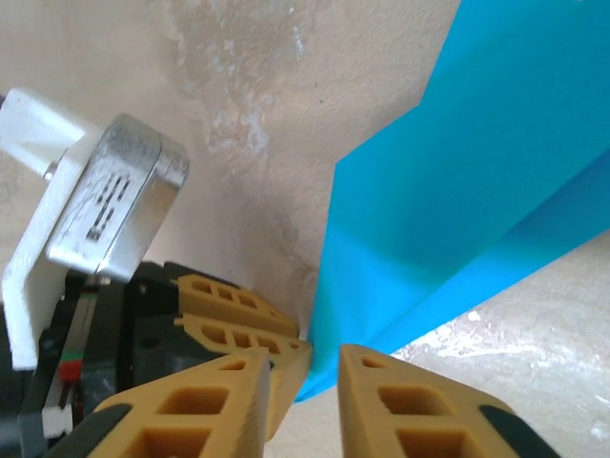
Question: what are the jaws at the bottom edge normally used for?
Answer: They are normally used to grip and hold objects.

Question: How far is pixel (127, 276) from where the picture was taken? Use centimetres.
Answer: 11.6 cm

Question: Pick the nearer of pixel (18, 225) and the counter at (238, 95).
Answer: the counter at (238, 95)

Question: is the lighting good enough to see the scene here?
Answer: Yes, the scene is well lit and the main shapes are easy to see.

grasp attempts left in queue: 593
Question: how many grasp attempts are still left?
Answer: There are 593 grasp attempts left.

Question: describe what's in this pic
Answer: Yellow-orange gripper fingers are next to a smooth blue sheet-like item on a worn beige surface, with a silver boxy device on a white bracket at the left.

